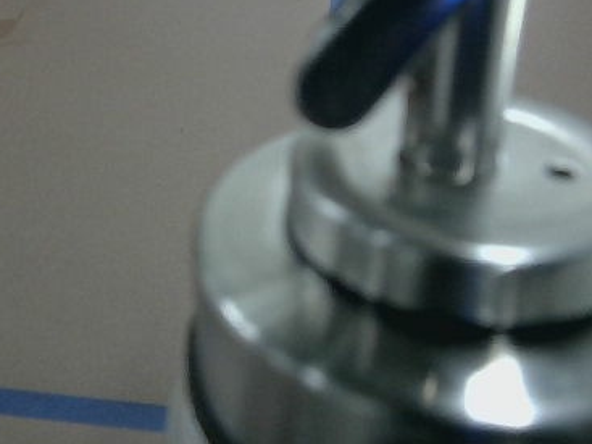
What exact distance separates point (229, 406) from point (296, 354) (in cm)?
1.8

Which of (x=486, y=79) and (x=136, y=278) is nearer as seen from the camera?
(x=486, y=79)

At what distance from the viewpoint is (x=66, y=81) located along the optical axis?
1.293 ft

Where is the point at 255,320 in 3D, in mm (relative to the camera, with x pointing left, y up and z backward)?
(7, -16, -123)

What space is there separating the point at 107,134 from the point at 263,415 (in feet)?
0.88

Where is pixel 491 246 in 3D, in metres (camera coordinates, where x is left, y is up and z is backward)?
(-0.030, -0.004, -0.116)

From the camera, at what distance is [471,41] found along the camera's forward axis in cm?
11.9

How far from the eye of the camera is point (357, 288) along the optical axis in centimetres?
12.2

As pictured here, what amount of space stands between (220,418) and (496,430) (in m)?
0.05

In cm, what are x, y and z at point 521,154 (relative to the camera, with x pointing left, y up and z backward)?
(-4.3, 1.3, -13.9)

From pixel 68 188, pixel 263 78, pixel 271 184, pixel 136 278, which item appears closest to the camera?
pixel 271 184

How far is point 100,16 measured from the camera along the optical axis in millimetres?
447

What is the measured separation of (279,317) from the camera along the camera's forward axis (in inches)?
4.84

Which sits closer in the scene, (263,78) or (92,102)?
(92,102)

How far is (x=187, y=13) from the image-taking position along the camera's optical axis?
0.46 m

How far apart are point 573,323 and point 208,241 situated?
6.6cm

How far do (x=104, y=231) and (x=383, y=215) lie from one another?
0.22 m

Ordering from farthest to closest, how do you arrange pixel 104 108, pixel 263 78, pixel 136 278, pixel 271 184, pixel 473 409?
1. pixel 263 78
2. pixel 104 108
3. pixel 136 278
4. pixel 271 184
5. pixel 473 409

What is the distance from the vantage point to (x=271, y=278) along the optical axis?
13.0 cm

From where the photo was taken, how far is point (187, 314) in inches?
11.48

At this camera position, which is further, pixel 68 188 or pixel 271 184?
pixel 68 188

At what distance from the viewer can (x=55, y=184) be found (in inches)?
13.19

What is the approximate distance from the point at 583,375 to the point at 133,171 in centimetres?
26.6
